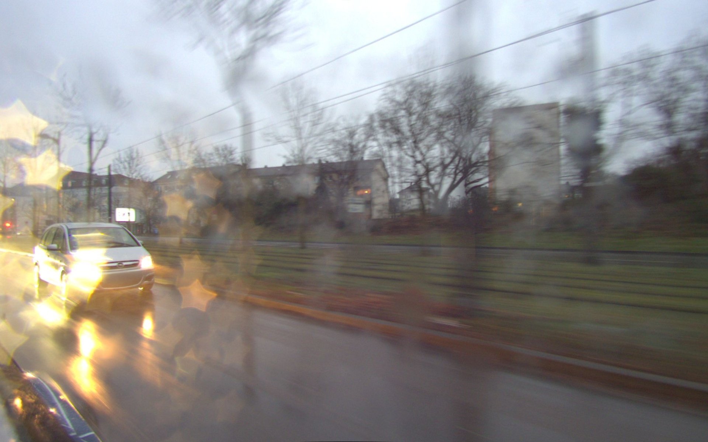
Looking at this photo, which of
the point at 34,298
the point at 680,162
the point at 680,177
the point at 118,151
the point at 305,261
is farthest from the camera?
the point at 118,151

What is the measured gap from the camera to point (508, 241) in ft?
76.6

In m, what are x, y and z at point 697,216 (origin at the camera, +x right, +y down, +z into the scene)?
(18.16, -0.20, 19.13)

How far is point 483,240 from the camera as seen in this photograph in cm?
2454

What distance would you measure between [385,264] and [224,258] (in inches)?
317

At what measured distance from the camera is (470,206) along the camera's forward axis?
2677 centimetres

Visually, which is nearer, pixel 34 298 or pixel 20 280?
pixel 34 298

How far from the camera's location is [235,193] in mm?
47916

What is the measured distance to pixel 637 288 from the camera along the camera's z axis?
7401 millimetres

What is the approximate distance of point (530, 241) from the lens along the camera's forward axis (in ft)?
73.7

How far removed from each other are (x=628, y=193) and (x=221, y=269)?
930 inches

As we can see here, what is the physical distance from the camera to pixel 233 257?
17.0m

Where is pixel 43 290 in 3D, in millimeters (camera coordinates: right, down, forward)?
(-7332, 1654, 8833)

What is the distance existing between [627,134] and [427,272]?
17124 mm

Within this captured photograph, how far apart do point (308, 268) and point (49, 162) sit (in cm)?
2251

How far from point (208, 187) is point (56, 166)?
27870 millimetres

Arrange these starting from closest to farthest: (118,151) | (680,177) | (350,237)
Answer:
(680,177) → (350,237) → (118,151)

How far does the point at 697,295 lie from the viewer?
6650mm

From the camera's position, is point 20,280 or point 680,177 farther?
point 680,177

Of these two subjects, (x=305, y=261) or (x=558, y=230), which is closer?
(x=305, y=261)

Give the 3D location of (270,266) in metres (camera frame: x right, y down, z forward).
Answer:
(-2.69, 1.57, 12.69)

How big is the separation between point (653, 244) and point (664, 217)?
3026mm

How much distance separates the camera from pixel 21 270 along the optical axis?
9.83 metres
